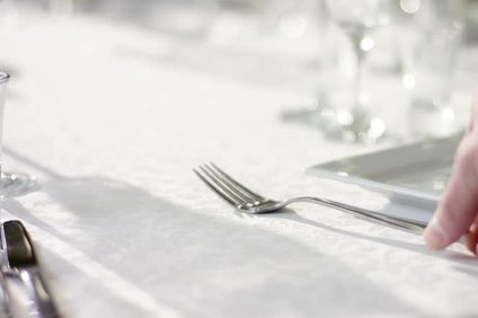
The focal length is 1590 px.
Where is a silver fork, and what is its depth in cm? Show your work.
Pixel: (274, 205)
Endpoints: (193, 169), (423, 228)
Size in the image = √((423 − 193)² + (228 − 169)²) = 237 px
Real size ≈ 14.0 cm
Distance from the camera = focal length × real size ÷ size in the image = 1590 × 14.0 ÷ 237 = 93.9 cm
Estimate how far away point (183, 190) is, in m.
0.963
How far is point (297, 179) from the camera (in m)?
0.997
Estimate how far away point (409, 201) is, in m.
0.903
